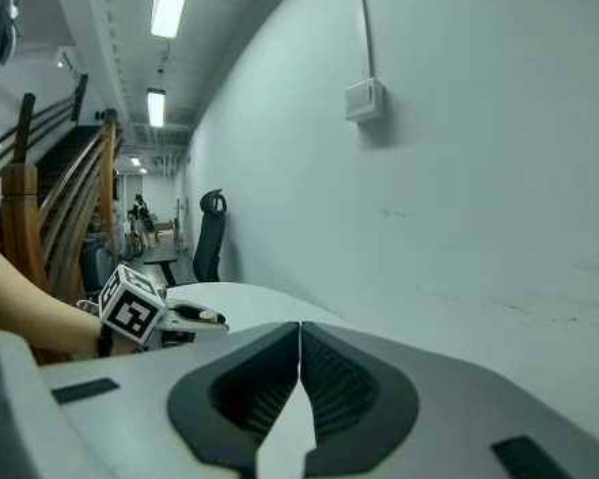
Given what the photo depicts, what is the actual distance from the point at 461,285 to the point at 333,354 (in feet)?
1.19

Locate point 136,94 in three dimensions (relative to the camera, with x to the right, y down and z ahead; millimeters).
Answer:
(-2271, -1960, 2004)

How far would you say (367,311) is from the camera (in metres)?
0.50

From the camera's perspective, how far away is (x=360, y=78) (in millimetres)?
425

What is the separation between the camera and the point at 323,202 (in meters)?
0.59

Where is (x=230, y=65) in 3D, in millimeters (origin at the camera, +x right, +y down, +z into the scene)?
(-579, -1412, 1313)

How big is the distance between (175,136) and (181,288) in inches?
138.53

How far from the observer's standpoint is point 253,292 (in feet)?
2.40

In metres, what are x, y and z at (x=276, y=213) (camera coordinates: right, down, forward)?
(-0.095, -0.105, 0.833)

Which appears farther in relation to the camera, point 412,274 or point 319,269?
point 319,269

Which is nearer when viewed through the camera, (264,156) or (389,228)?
(389,228)

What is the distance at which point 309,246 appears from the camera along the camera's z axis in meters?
0.67

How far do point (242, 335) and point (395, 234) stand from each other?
40.3 centimetres

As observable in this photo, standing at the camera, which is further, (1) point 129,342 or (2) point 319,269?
(2) point 319,269

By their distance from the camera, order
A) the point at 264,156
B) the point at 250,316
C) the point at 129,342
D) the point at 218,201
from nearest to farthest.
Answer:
the point at 129,342 < the point at 250,316 < the point at 264,156 < the point at 218,201

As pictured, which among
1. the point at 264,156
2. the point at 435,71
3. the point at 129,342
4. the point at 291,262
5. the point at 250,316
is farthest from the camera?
the point at 264,156

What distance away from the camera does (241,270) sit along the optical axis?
1.27 m

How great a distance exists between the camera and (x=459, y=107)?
0.878 ft

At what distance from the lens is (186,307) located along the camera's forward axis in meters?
0.33

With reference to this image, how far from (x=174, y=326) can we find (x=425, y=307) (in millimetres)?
451

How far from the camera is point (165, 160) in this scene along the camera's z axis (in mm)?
3261

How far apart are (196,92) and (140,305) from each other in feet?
10.22

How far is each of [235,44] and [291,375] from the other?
2046mm
